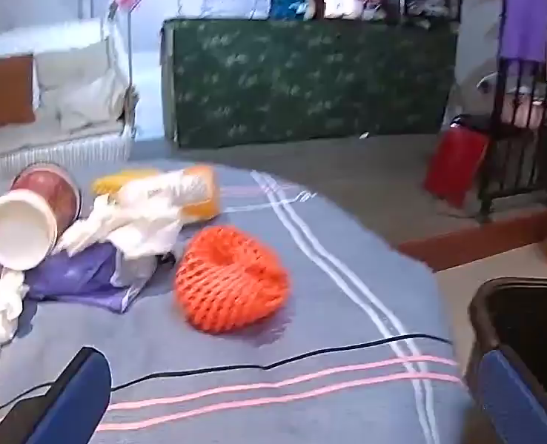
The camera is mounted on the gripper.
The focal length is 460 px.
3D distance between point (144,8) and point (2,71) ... 1.10m.
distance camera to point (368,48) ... 2.64m.
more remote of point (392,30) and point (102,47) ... Point (392,30).
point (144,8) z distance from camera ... 2.49m.
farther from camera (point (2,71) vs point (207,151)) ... Point (207,151).
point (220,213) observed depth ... 0.54m.
